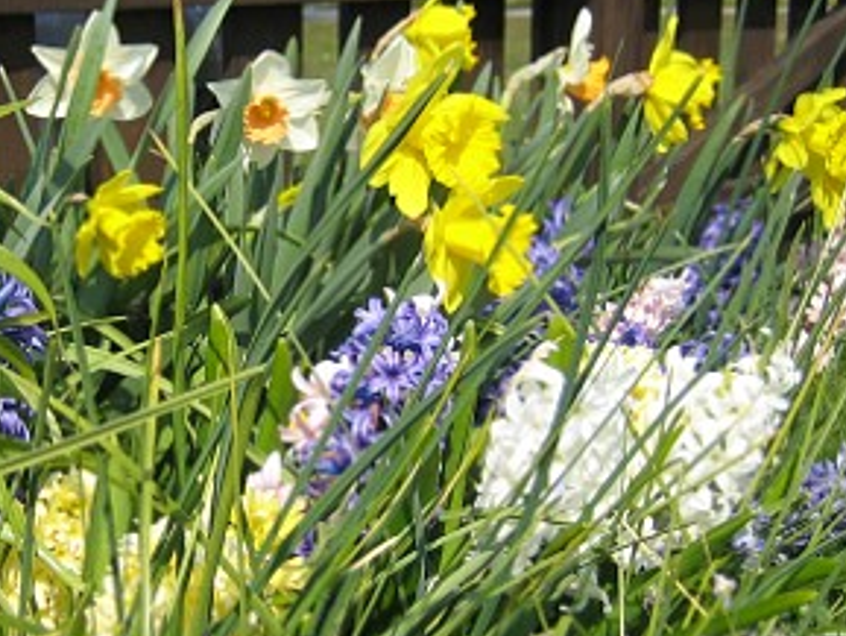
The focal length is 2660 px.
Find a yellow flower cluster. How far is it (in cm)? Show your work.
Pixel: (446, 153)
Opposite edges: (411, 19), (496, 291)
Size in pixels = √((496 − 411)² + (291 − 19)²) = 285 px
Physical size ≈ 19.6 cm
Distance = focal length × physical size / size in pixels = 2660 × 19.6 / 285 = 182.9 cm
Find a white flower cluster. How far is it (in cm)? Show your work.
Pixel: (633, 444)
Opposite edges: (484, 470), (783, 417)
Size in pixels = √((783 − 484)² + (470 − 417)²) = 304 px
Physical size ≈ 19.1 cm
Distance = focal length × physical size / size in pixels = 2660 × 19.1 / 304 = 167.1 cm
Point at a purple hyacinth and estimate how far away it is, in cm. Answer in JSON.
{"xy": [838, 496], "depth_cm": 174.0}
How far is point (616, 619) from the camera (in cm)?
163.7
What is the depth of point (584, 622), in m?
1.65
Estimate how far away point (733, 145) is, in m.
2.03
